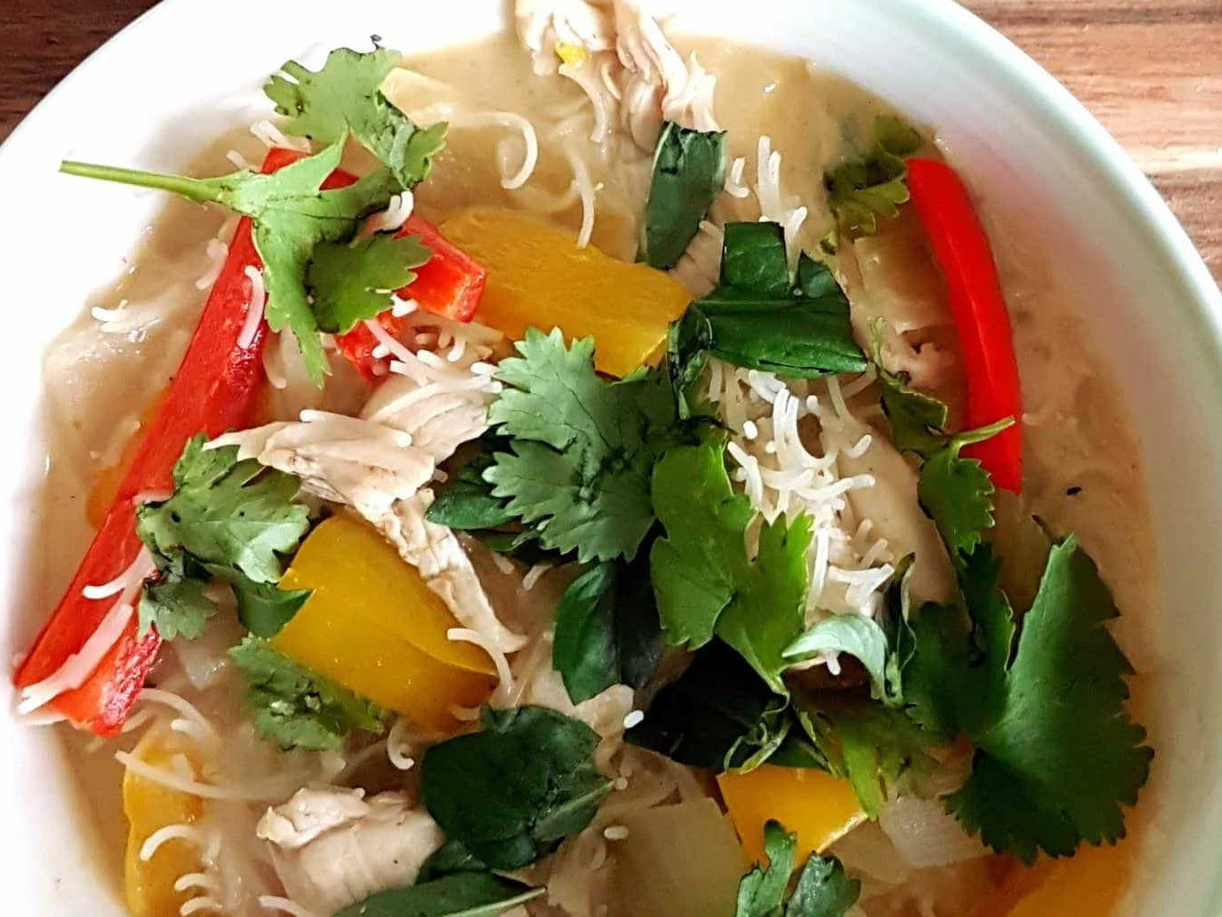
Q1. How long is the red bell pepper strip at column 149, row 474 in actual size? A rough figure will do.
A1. Approximately 68 mm.

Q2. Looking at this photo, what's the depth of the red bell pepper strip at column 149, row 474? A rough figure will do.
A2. Approximately 385 mm.

